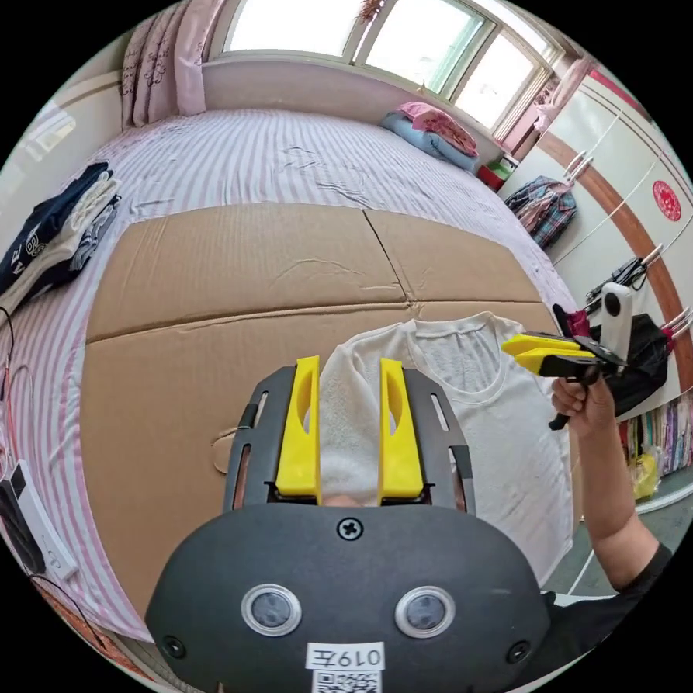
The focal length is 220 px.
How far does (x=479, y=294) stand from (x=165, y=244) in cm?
63.4

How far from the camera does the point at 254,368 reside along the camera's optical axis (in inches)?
9.29

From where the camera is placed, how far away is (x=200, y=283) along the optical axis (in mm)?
257

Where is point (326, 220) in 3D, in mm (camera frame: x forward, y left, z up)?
(384, 38, 243)

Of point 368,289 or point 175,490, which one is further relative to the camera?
point 368,289

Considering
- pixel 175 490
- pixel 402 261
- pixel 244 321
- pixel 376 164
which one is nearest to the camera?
pixel 175 490

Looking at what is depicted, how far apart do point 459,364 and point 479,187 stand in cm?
157.1

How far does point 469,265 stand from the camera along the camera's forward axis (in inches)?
19.19

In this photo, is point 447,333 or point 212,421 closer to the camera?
point 212,421

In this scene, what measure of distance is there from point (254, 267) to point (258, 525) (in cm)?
31.9

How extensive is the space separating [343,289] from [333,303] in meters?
0.03

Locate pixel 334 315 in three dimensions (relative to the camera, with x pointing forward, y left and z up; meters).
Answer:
(0.298, 0.017, 0.043)

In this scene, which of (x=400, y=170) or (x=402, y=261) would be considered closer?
(x=402, y=261)

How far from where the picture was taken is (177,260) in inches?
10.24

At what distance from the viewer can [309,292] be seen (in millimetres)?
302

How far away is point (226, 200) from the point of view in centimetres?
36.9

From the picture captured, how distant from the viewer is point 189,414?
0.628ft

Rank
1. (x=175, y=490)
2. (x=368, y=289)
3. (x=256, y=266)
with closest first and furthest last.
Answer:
(x=175, y=490), (x=256, y=266), (x=368, y=289)

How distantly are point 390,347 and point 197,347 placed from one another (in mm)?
247

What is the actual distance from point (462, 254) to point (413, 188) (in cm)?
39.4

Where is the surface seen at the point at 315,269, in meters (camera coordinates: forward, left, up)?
(0.322, 0.047, 0.118)

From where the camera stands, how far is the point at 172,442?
0.17m

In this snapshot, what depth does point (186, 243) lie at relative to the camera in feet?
0.91
